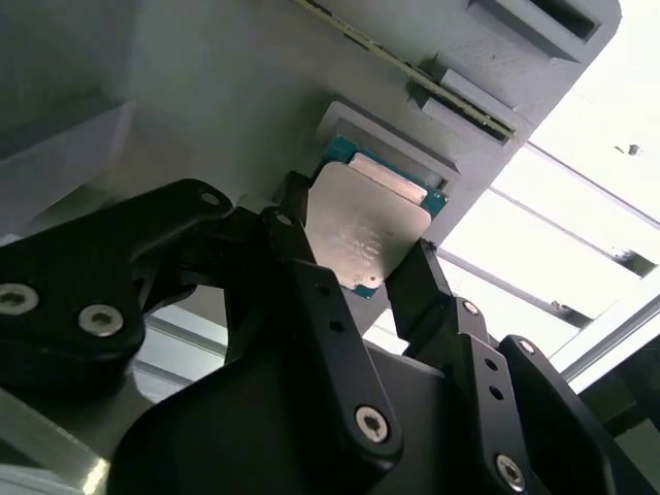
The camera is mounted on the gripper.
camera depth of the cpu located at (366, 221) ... 141 millimeters
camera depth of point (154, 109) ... 161 millimeters
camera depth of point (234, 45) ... 148 millimeters
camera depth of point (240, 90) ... 156 millimeters
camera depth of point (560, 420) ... 90 millimeters
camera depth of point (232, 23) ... 144 millimeters
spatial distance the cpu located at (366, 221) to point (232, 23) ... 85 millimeters
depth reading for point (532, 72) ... 147 millimeters
